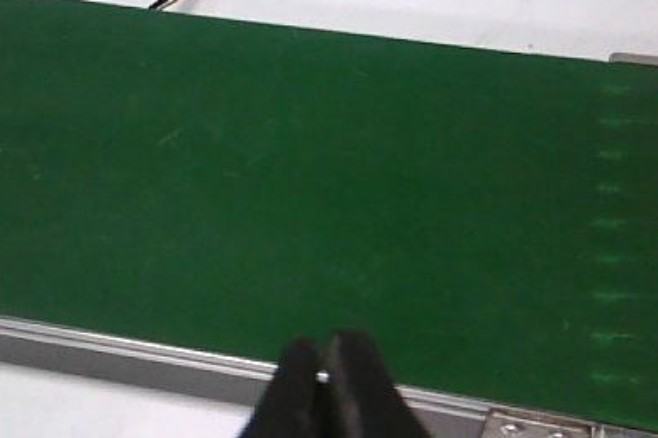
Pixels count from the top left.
Would the green conveyor belt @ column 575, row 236 remain out ahead of the end effector after it moves 8 centimeters forward?
yes
How far does the green conveyor belt sit to either side of the jaws in centimetres?
8.8 right
